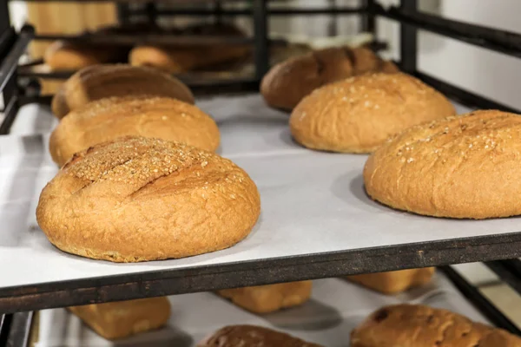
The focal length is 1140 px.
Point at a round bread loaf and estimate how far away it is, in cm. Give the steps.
Position in the image: (148, 201)
Edges: (38, 205), (259, 198)
Size in pixels = sqrt((259 - 38)^2 + (205 - 198)^2) = 221 px
Real size ≈ 22.0 cm
Depth = focal length * real size / size in pixels = 1140 * 22.0 / 221 = 113.5 cm
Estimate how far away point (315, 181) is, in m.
1.337
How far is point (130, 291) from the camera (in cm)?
107.3
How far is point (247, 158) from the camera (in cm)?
145.7
